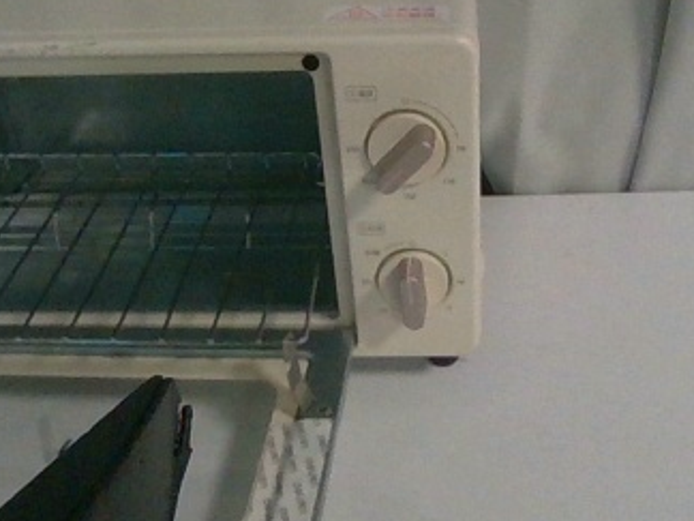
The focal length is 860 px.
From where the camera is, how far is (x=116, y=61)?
14.43 inches

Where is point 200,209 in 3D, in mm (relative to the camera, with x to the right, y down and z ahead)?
(-92, -33, 550)

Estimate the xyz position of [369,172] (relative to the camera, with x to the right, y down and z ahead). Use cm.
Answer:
(1.1, -4.0, 38.6)

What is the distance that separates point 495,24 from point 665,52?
11.7cm

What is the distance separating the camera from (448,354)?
447mm

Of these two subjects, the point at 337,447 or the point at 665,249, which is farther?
the point at 665,249

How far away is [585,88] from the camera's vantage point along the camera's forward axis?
572 millimetres

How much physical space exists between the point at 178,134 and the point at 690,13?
343 millimetres

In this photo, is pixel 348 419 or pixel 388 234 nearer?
pixel 388 234

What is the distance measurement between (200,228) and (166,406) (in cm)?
44.3

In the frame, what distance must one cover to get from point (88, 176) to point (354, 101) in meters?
0.275

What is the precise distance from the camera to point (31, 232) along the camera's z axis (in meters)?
0.540

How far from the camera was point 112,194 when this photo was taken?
1.866 ft

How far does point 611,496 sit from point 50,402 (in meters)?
0.298

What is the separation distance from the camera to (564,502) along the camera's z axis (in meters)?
0.406

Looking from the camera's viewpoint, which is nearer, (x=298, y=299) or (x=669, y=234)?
(x=298, y=299)

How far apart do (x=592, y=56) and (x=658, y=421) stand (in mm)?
250

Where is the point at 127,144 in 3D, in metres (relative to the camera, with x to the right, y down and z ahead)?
(-0.145, -0.078, 0.579)

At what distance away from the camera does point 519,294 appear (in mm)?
533

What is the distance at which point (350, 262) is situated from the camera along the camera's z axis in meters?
0.428

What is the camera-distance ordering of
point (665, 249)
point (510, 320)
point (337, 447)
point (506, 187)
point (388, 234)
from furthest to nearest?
point (506, 187)
point (665, 249)
point (510, 320)
point (337, 447)
point (388, 234)

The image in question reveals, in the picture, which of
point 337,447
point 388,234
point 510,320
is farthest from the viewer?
point 510,320

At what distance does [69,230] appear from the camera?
21.44 inches
